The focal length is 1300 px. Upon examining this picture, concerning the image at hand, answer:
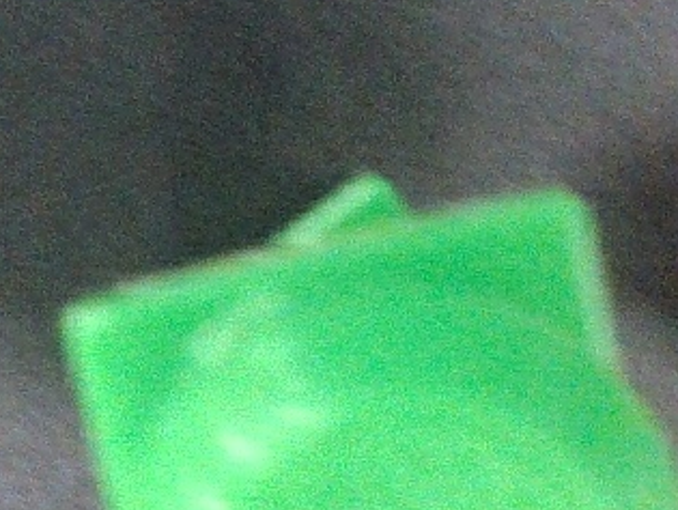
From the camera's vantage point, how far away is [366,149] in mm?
188

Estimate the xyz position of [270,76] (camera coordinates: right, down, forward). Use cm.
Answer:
(-1.0, -2.6, 18.7)

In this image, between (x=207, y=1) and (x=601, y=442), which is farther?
(x=207, y=1)

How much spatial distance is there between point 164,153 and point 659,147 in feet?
0.230

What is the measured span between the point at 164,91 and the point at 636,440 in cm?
13.6

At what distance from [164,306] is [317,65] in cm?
11.6

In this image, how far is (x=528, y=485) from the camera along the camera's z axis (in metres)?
0.057

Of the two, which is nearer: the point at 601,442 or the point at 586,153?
the point at 601,442

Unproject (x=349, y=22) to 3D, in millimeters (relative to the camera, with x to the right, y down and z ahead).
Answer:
(2, -33, 187)

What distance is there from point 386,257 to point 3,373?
0.403 ft

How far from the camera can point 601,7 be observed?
0.618 ft

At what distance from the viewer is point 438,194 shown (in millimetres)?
188

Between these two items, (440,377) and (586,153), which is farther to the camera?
(586,153)

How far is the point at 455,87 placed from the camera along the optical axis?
0.617 ft

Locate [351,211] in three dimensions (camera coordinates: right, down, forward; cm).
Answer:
(0.1, -0.4, 11.4)

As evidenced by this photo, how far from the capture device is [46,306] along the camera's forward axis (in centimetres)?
18.7

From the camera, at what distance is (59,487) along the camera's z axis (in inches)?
7.38

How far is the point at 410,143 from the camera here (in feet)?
0.617

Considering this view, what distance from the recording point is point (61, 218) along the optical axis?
0.187 m
